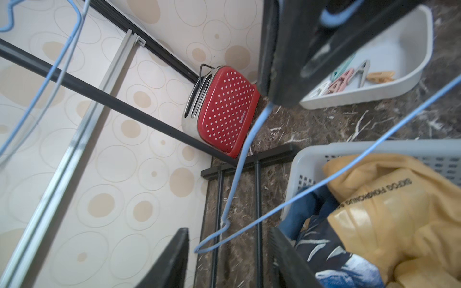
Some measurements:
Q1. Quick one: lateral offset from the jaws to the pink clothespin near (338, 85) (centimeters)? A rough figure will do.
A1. 27 cm right

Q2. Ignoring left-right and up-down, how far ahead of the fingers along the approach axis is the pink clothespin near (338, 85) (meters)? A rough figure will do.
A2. ~0.35 m

